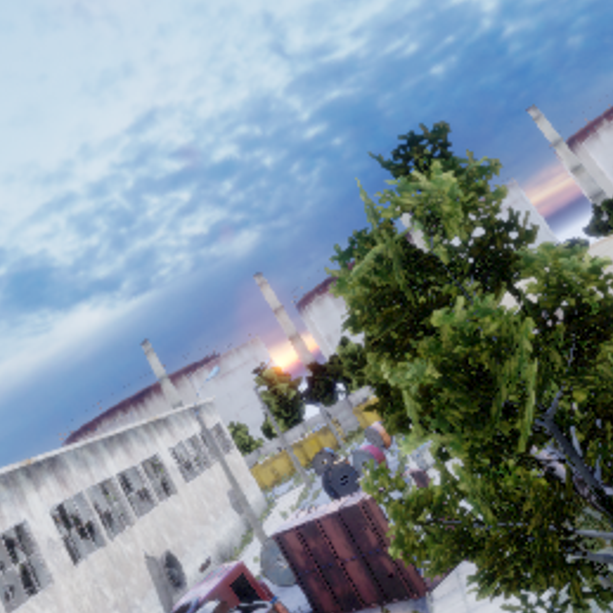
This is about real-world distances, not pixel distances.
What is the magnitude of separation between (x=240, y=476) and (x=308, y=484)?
542 centimetres

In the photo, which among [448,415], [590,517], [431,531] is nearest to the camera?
[448,415]

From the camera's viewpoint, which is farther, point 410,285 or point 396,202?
point 410,285

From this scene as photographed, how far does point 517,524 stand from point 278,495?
60.7 meters

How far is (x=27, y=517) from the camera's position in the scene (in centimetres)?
3010

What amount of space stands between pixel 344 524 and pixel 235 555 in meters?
27.1

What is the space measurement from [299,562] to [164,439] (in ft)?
78.8

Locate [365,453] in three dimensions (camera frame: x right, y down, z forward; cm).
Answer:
(317, 863, 4907)

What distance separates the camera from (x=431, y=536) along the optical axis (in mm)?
10899

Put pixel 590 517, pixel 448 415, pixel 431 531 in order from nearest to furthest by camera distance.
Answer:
pixel 448 415 → pixel 431 531 → pixel 590 517

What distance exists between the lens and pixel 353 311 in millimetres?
10659

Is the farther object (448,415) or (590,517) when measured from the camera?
(590,517)

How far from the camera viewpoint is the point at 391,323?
34.6 feet

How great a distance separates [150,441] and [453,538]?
39322 mm

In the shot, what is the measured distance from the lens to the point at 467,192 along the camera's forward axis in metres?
10.9

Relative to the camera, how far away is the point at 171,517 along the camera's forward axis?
146ft

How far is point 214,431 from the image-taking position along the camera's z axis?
62.9 metres

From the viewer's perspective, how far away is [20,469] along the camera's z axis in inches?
1232

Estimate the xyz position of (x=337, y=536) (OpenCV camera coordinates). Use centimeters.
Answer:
(74, 725, 2626)

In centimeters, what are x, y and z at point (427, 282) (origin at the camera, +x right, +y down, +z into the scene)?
(162, -41, 1113)

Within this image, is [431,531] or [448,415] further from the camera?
[431,531]

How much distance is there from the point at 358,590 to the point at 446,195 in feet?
63.1

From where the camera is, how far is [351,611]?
26.9 meters
